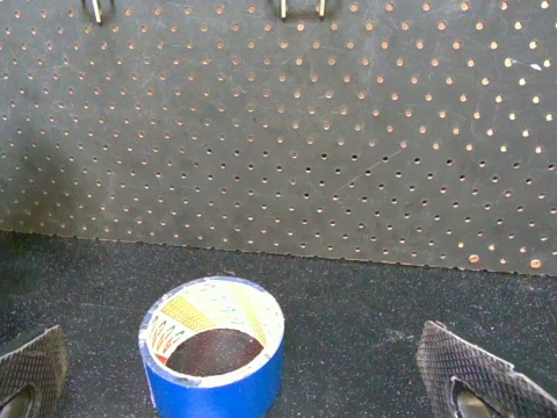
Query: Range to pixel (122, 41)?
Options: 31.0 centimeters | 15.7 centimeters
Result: 31.0 centimeters
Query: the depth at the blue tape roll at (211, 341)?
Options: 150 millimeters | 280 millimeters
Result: 280 millimeters
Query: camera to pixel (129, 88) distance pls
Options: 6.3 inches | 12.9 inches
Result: 12.9 inches
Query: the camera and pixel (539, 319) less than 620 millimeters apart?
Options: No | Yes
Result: Yes
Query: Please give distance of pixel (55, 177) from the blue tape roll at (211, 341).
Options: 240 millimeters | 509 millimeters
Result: 240 millimeters
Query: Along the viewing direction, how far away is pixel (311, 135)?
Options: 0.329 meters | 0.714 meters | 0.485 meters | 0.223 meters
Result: 0.329 meters
